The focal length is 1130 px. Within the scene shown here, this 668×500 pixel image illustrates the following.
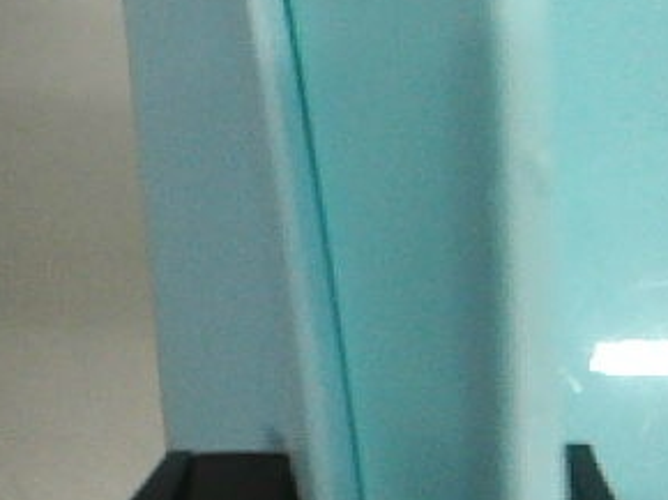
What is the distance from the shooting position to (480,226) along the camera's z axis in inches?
2.86

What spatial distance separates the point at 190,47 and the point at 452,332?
72mm

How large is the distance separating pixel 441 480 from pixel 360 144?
0.028 meters

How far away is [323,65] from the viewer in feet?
0.325

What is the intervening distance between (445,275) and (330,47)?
0.028m

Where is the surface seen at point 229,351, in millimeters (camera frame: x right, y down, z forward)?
(-12, 12, 135)

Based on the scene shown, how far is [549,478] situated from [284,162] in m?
0.043

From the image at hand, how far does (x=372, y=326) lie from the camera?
0.092m

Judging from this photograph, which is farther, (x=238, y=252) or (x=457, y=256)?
(x=238, y=252)

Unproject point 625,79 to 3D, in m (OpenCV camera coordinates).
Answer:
(0.049, -0.029, 0.192)

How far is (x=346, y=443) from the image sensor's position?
9.3 centimetres

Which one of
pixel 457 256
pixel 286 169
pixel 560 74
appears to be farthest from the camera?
pixel 560 74

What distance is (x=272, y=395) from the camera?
0.375 feet

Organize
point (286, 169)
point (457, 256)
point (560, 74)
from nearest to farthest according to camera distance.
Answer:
1. point (457, 256)
2. point (286, 169)
3. point (560, 74)

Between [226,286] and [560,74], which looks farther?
[560,74]

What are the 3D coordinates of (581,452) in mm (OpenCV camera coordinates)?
(22, 18, 101)

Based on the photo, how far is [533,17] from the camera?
70 mm

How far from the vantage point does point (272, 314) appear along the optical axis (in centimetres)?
11.1

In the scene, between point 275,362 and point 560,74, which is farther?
point 560,74

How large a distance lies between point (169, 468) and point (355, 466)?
0.021m

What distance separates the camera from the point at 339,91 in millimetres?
96

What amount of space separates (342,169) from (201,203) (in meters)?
0.049

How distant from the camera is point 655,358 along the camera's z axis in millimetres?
193
